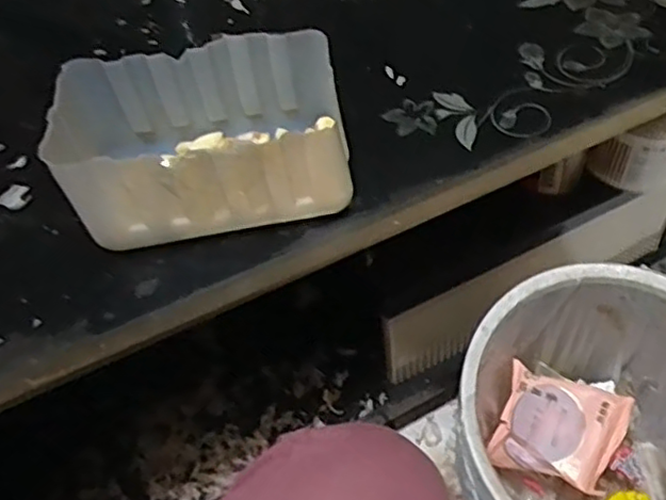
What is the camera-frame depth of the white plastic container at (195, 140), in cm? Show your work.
Edges: (38, 157), (339, 107)
Real size parallel to the image plane ≈ 18.8 cm
Size in pixels = √((339 - 38)² + (157 - 107)²) = 305 px
Focal length ≈ 670 px
Distance = focal length · real size / size in pixels = 670 · 18.8 / 305 = 41.3 cm
